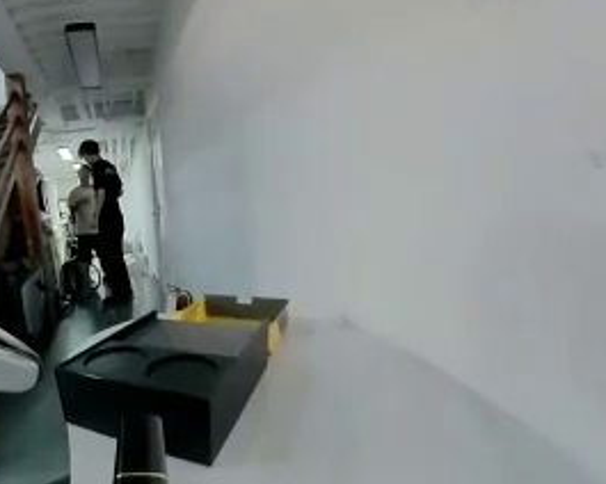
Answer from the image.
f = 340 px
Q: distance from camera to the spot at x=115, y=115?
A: It's 397.4 centimeters away.
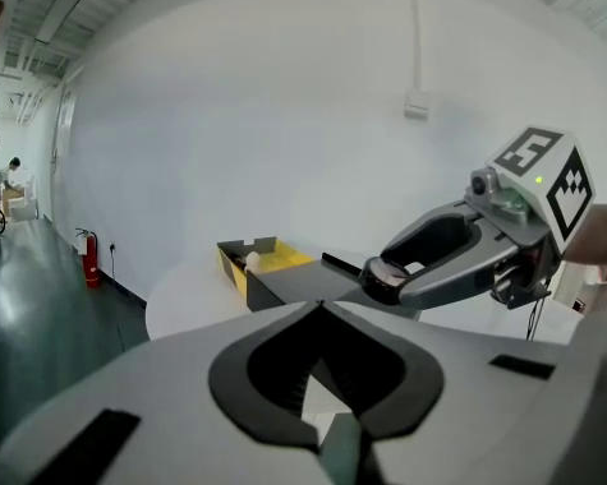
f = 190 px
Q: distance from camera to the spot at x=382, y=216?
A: It's 66.3 centimeters away.
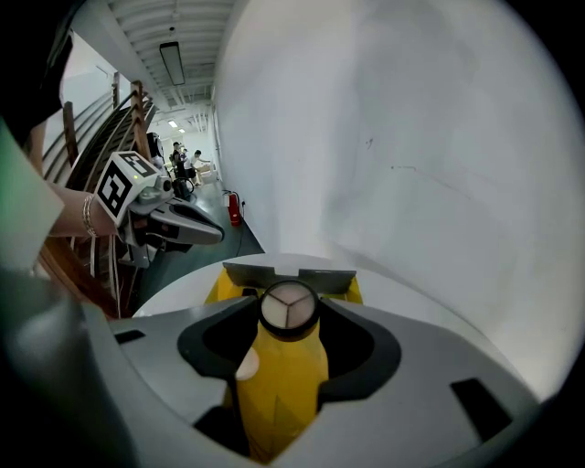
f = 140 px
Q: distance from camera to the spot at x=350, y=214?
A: It's 32.5 centimeters away.
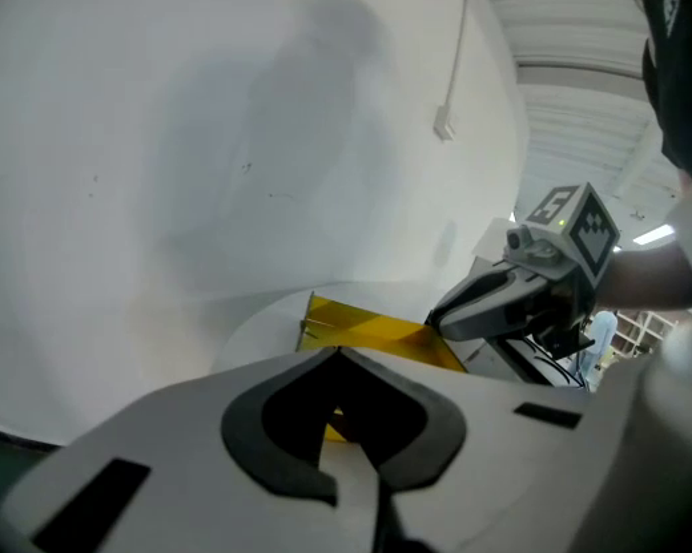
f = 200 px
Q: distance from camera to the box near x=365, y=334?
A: It's 34.7 centimeters away.
